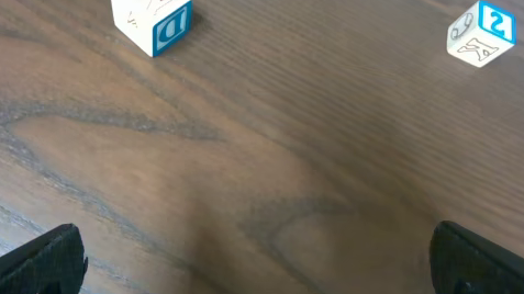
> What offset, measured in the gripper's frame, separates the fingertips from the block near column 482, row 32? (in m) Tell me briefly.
It's 0.154 meters right, 0.026 meters up and 0.170 meters forward.
